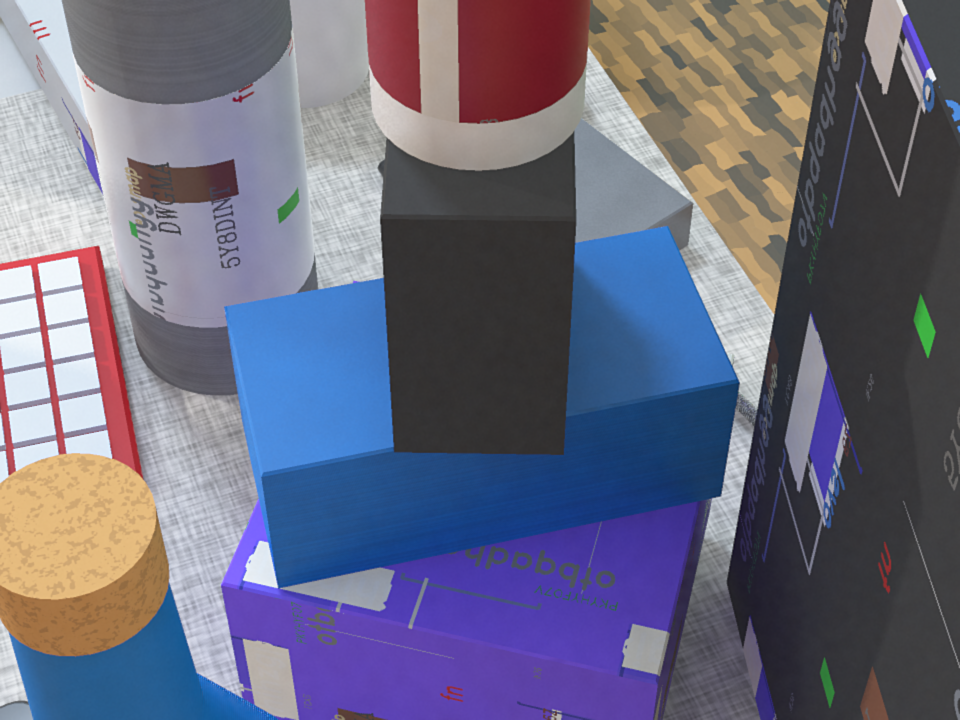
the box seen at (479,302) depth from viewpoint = 449mm.
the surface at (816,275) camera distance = 493mm.
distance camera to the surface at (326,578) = 534mm.
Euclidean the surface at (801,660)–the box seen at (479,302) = 176mm.
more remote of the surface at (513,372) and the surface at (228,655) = The surface at (228,655).
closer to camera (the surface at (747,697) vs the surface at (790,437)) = The surface at (790,437).
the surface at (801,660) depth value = 549mm.
